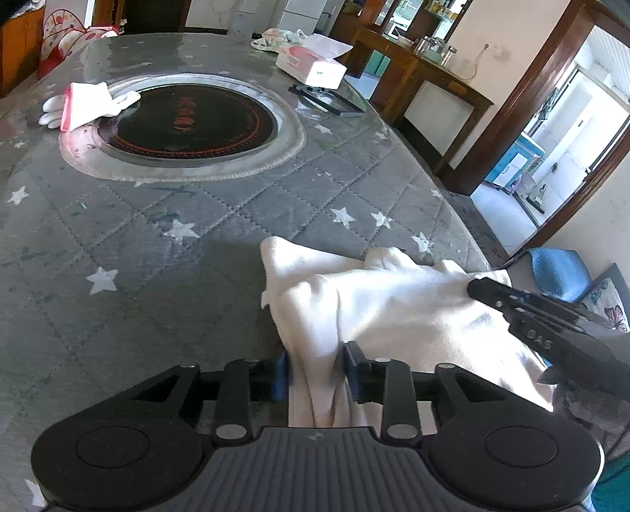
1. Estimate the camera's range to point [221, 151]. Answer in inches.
Roughly 10.7 inches.
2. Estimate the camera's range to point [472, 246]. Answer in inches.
Roughly 13.2 inches.
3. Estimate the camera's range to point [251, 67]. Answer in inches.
Roughly 18.1 inches.
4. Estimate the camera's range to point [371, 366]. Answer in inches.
Roughly 4.2 inches.
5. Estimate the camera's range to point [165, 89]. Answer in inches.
Roughly 12.7 inches.
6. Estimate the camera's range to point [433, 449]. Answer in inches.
Roughly 2.0 inches.
